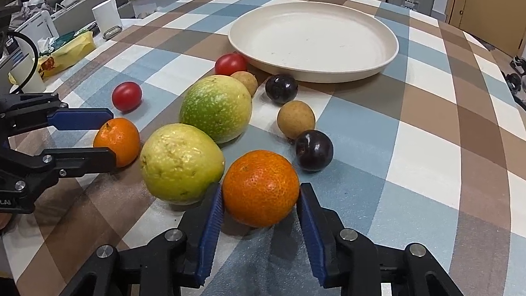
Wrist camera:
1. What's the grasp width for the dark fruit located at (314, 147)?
27 millimetres
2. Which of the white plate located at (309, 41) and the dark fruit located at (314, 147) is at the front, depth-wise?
the dark fruit
